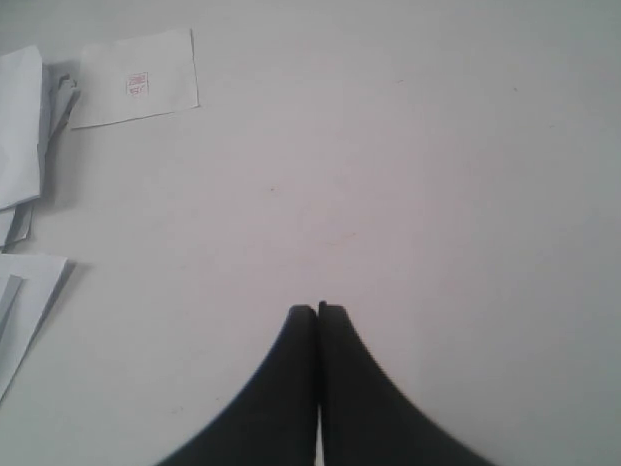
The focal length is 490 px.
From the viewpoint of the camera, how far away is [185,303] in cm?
26.0

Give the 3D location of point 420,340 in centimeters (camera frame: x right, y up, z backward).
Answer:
(5.3, -5.1, -23.9)

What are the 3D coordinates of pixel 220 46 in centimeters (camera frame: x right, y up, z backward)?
(-7.2, 14.9, -38.9)

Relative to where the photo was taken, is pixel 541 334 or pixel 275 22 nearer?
pixel 541 334

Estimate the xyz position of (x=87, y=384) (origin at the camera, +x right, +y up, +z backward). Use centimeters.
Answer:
(-10.4, -7.1, -23.6)

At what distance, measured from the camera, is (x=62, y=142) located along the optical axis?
0.338 metres

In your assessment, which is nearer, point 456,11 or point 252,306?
point 252,306

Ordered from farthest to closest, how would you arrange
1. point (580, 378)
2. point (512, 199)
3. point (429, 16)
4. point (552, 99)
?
point (429, 16) > point (552, 99) > point (512, 199) > point (580, 378)

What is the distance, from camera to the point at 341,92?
0.354m

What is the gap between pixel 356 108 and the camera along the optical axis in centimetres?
34.4

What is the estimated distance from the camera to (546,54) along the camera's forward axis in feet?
1.210

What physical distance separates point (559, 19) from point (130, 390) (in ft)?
1.330

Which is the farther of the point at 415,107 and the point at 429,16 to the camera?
the point at 429,16

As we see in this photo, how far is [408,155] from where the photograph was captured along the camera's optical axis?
31.6 centimetres

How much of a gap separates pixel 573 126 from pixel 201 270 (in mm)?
256

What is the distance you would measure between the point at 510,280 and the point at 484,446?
0.281 feet

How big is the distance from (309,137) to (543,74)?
179mm

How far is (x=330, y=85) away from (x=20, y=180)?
21.3 centimetres

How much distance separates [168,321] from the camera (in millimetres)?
254

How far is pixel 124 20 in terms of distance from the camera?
0.414 m

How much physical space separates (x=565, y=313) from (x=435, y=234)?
7.4 cm

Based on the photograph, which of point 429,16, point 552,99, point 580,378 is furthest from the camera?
point 429,16

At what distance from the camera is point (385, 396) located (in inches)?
3.12
